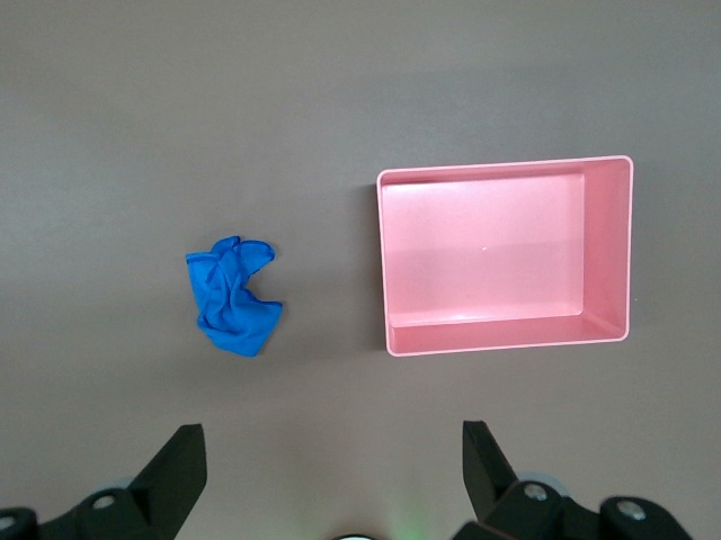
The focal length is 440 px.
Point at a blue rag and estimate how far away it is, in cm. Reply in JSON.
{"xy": [234, 296], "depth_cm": 61.8}
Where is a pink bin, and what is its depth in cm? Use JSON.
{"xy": [503, 339], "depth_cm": 59.0}
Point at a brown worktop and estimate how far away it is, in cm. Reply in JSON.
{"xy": [338, 100], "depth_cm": 60.8}
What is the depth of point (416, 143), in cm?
61.7
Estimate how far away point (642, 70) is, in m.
0.60
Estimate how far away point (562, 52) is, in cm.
59.7
